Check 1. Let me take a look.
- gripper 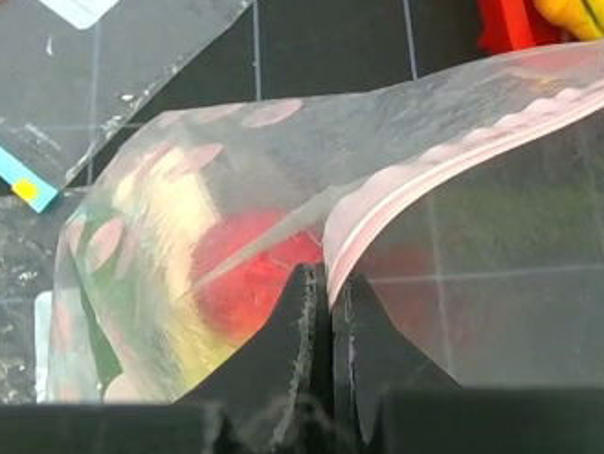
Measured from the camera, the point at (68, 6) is 47.8 centimeters away.
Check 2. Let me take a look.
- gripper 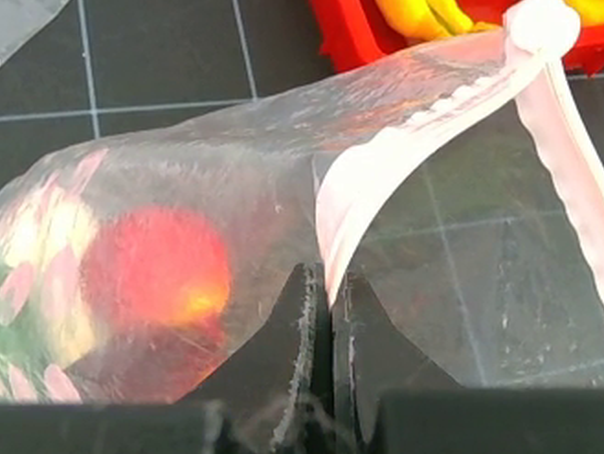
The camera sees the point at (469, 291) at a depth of 22.4 centimeters.
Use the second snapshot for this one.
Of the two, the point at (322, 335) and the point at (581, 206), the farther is the point at (581, 206).
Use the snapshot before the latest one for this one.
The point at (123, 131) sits 45.2 centimeters from the camera.
